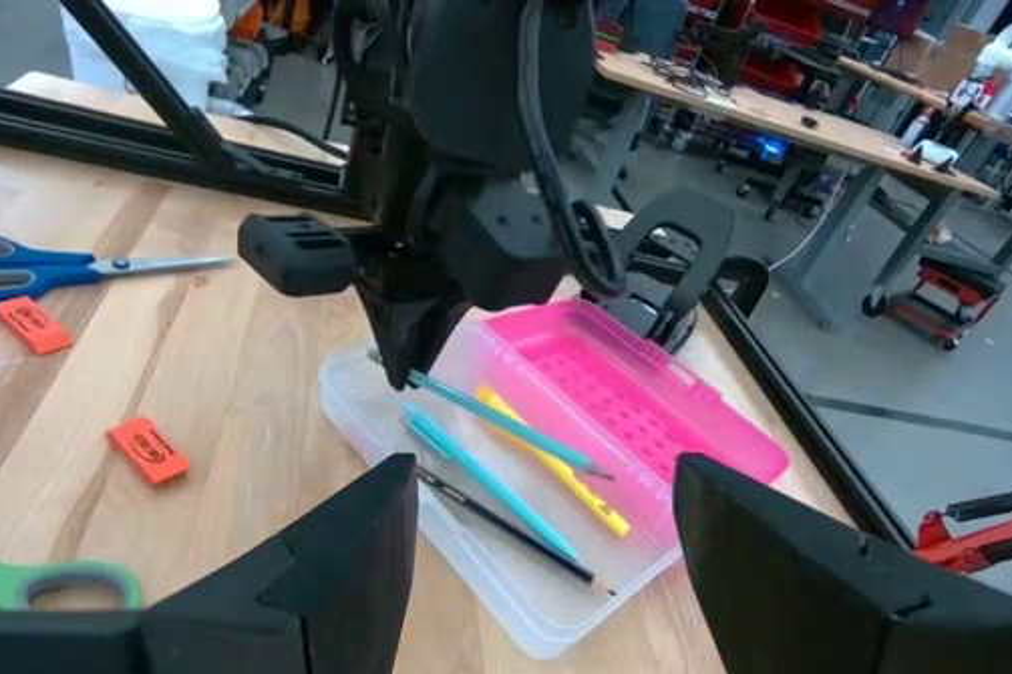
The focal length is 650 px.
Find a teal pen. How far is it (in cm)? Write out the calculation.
Position in the image: (423, 423)
Opposite edges: (405, 408), (574, 560)
Apparent size = sqrt((574 - 405)^2 + (560 - 408)^2) = 227 px
Physical size: about 13.9 cm
Depth = focal length * physical size / apparent size = 650 * 13.9 / 227 = 39.8 cm
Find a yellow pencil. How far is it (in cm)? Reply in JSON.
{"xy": [556, 463], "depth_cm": 40.7}
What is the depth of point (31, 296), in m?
0.403
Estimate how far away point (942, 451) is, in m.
2.340
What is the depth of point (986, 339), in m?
3.434
